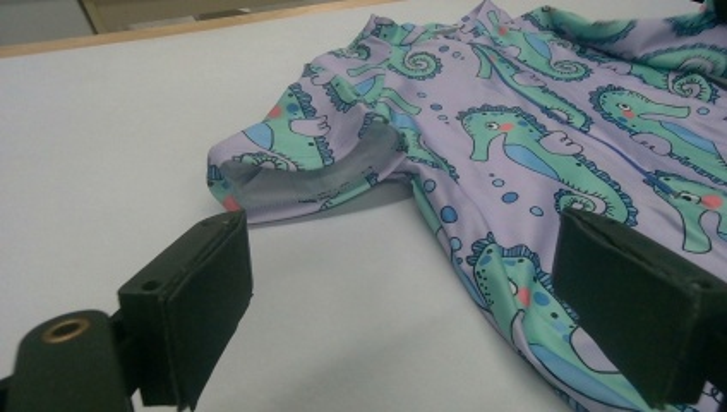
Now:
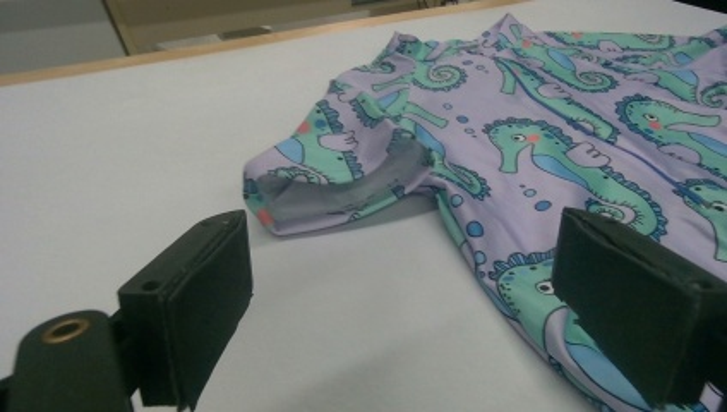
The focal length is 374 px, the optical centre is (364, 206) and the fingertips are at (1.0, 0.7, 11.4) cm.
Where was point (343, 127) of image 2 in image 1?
[316, 112]
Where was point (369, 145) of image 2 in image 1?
[340, 130]
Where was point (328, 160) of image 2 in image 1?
[298, 146]
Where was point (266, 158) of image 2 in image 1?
[232, 144]
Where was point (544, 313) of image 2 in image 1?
[516, 304]
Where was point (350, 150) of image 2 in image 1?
[322, 135]
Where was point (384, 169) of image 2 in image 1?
[358, 155]
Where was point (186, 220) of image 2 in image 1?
[149, 209]
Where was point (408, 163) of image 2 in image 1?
[382, 150]
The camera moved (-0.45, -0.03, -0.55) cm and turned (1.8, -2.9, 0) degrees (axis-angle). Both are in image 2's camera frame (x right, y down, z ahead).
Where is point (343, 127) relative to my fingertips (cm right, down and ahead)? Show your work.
Match in image 1: (316, 112)
Lens distortion: small
Without the rotation = (316, 112) rotated by (-1.8, 2.9, 0) degrees = (335, 125)
Shift in x = 335 - 343 = -8 px, too small to triangulate
Depth ≈ 22.5 cm
Right of the camera = (x - centre x) · depth / focal length = (343 - 364) · 22.5 / 374 = -1.3 cm
Down from the camera = (y - centre y) · depth / focal length = (127 - 206) · 22.5 / 374 = -4.8 cm
Offset = (right, down, depth) - fingertips = (-1.3, -4.8, 22.5) - (1.0, 0.7, 11.4) = (-2.3, -5.5, 11.1) cm
Would closing now pinch that exact spot? no
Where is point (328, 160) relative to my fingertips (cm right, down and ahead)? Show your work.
Match in image 1: (298, 146)
Lens distortion: small
Without the rotation = (298, 146) rotated by (-1.8, 2.9, 0) degrees = (318, 158)
Shift in x = 318 - 328 = -10 px
Pixels from centre = 318 - 364 = -46 px
Depth = (focal length · move right - pixels from centre · move ahead) / shift = (374 · (-0.45) - (-46) · (-0.55)) / (-10) = (-168.3 - 25.3) / (-10) = -193.6 / (-10) = 19.4 cm
Right of the camera = (x - centre x) · depth / focal length = (328 - 364) · 19.4 / 374 = -1.9 cm
Down from the camera = (y - centre y) · depth / focal length = (160 - 206) · 19.4 / 374 = -2.4 cm
Offset = (right, down, depth) - fingertips = (-1.9, -2.4, 19.4) - (1.0, 0.7, 11.4) = (-2.9, -3.1, 8.0) cm
Would closing now pinch that exact spot? no
